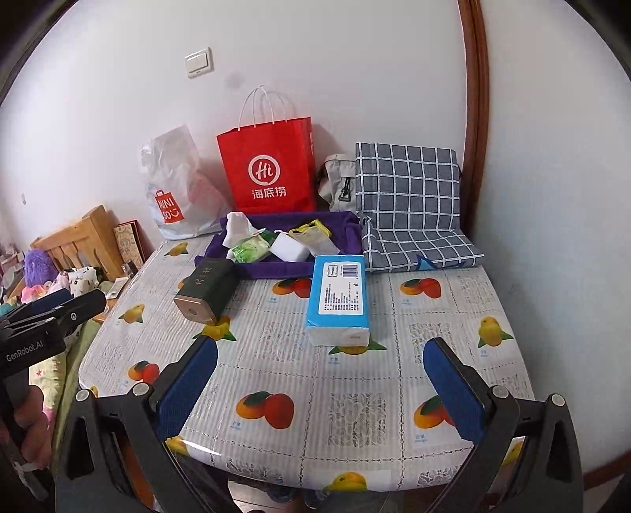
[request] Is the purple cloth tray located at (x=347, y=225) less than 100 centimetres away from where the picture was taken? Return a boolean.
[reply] True
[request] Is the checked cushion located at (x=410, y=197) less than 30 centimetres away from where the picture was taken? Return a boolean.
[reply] False
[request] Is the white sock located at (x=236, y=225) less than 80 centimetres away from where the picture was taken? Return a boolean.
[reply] True
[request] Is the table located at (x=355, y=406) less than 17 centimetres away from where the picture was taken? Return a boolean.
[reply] False
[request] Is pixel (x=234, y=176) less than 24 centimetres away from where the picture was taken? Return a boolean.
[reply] False
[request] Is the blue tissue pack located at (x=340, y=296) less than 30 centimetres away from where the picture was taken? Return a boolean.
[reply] False
